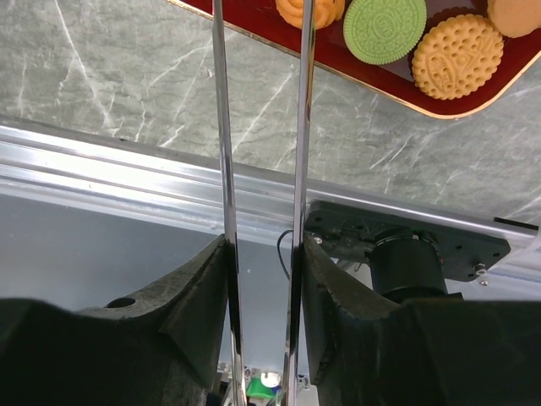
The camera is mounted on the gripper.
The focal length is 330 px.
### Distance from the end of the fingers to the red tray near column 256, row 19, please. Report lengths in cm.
Around 12.8 centimetres.

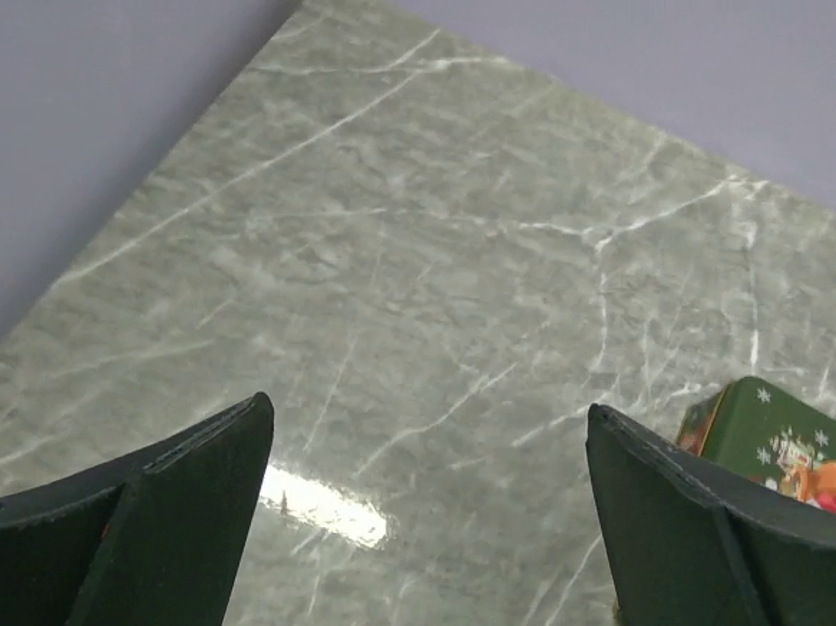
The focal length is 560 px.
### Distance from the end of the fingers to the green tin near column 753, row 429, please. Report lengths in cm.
Around 26.5 centimetres.

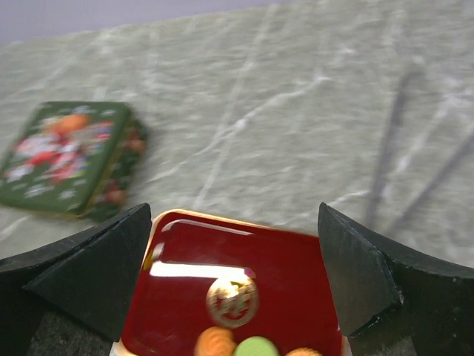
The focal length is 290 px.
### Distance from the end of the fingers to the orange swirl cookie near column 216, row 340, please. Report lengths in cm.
Around 21.2 centimetres.

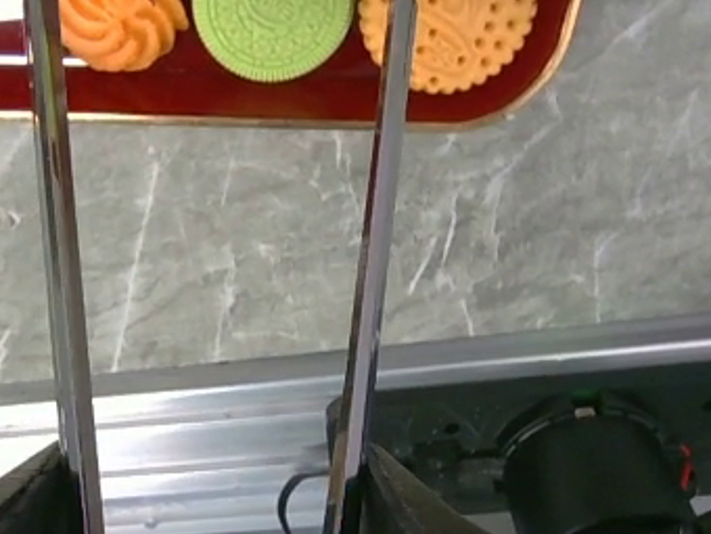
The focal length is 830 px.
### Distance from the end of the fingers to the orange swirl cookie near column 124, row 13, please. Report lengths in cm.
Around 13.9 centimetres.

